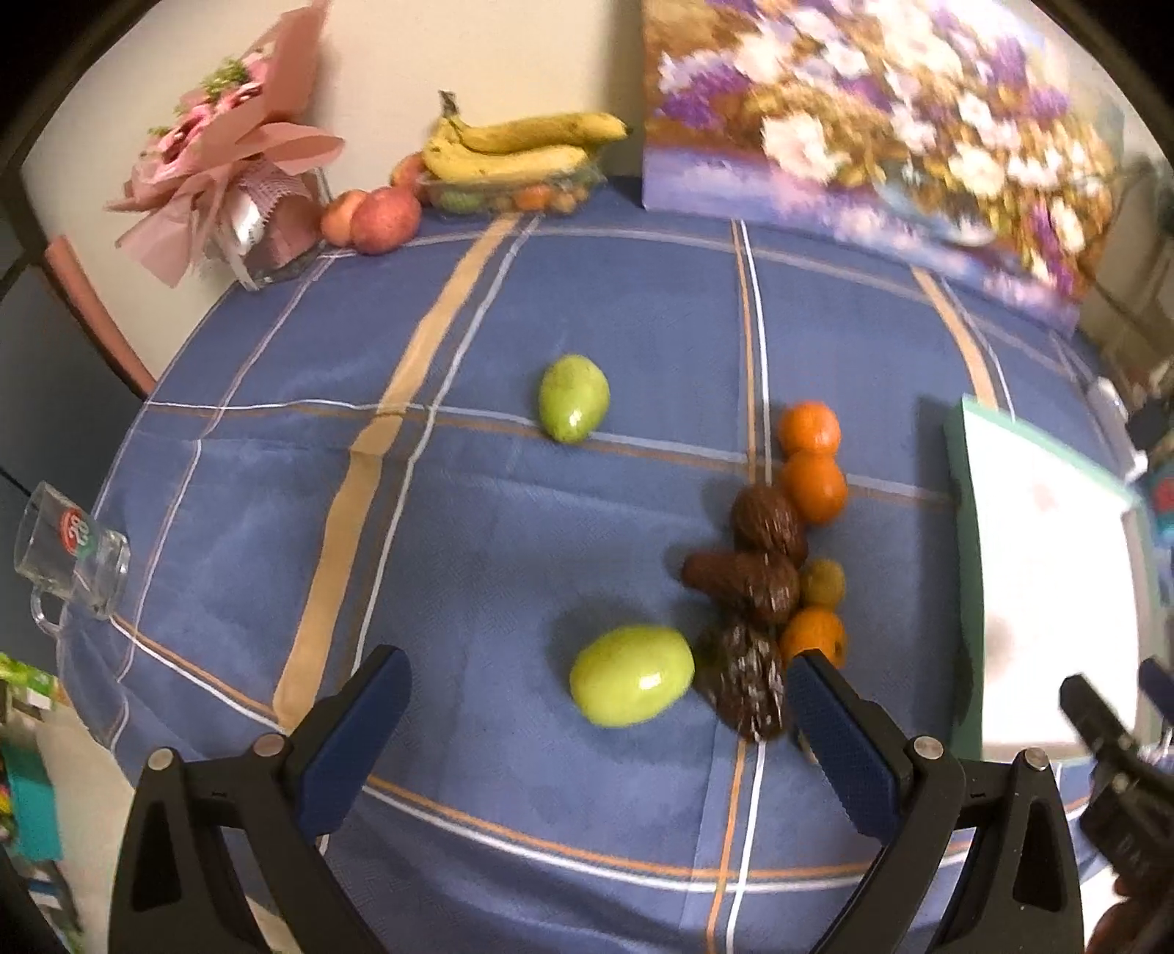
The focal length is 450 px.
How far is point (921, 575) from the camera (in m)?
0.200
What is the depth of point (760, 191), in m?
0.326
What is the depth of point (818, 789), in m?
0.158
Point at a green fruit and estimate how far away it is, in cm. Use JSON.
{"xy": [633, 671], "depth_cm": 16.0}
